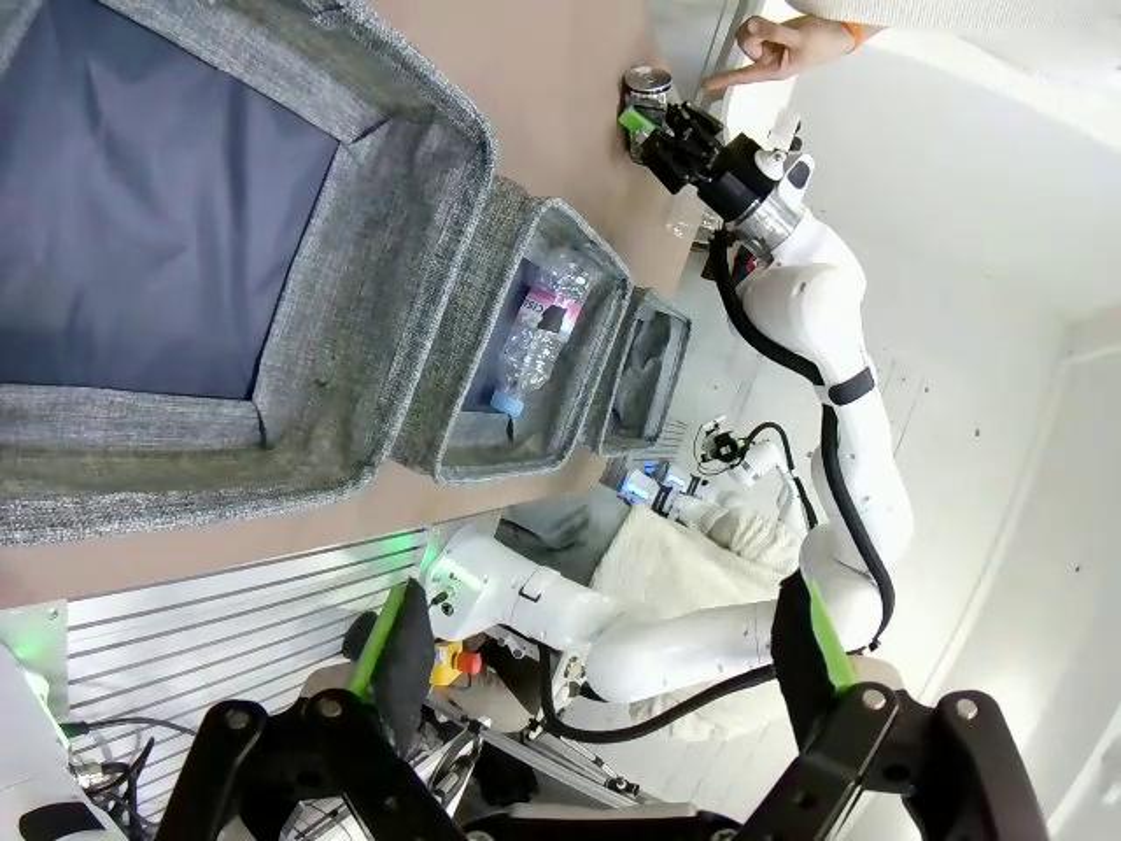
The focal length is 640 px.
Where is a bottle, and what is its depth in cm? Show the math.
Position in the image: (550, 307)
Edge pixels: (516, 322), (564, 342)
Size in the image = √((564 − 516)² + (342 − 322)²) = 52 px
Physical size ≈ 5.0 cm
Depth = focal length × physical size / size in the image = 640 × 5.0 / 52 = 61.5 cm
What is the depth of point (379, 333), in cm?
35.6
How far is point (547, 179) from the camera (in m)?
0.569
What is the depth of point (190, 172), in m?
0.245
